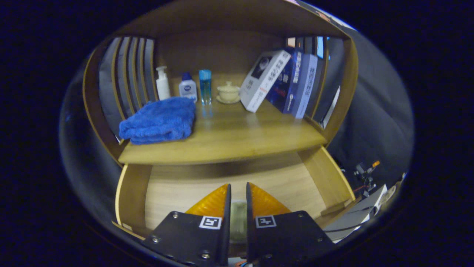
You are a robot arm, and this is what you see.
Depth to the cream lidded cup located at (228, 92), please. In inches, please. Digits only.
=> 14.4
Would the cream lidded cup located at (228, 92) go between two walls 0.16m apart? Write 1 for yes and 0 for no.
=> 1
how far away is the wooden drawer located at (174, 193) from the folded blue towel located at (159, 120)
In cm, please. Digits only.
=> 20.9
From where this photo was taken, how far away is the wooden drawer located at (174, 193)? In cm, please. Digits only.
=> 25.1
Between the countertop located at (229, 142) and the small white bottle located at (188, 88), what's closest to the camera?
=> countertop
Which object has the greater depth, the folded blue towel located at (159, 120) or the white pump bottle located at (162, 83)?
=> white pump bottle
